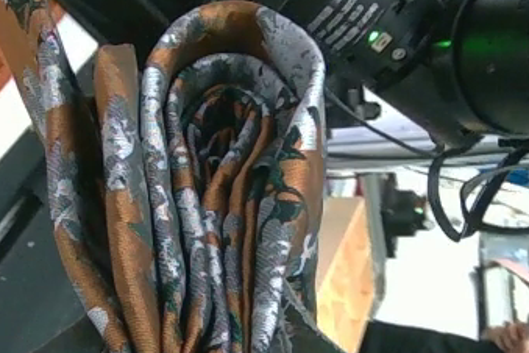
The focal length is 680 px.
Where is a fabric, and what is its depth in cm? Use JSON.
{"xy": [183, 142], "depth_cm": 12.4}
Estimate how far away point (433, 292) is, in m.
2.936
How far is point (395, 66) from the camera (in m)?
0.257
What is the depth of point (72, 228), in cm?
11.0
